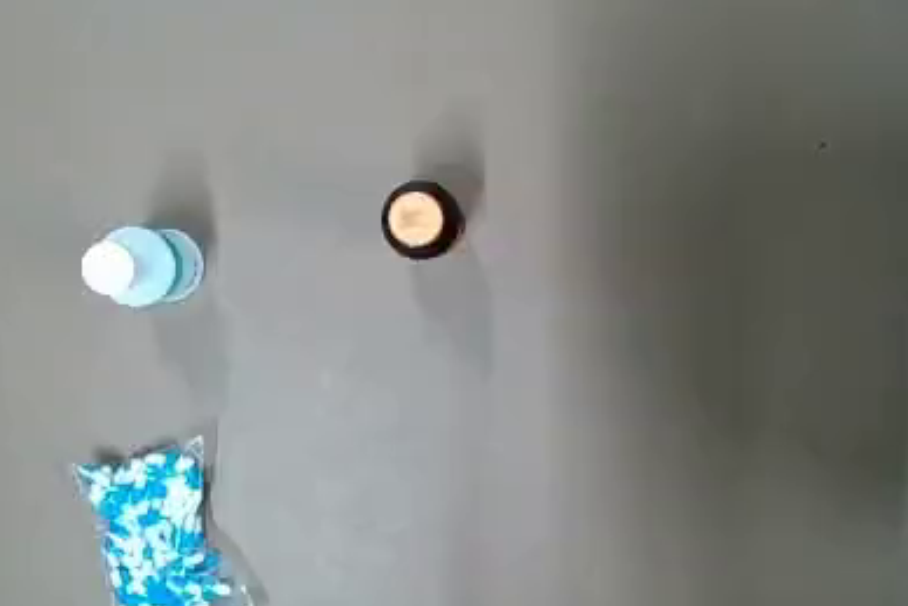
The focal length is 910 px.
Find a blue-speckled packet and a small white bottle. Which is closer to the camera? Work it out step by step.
Blue-speckled packet: pixel (172, 583), depth ≈ 60.7 cm
Small white bottle: pixel (141, 267), depth ≈ 50.5 cm
Compare the depths: 50.5 < 60.7
Closer: small white bottle
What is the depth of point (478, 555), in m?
0.606
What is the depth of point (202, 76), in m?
0.571
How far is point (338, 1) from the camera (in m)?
0.564
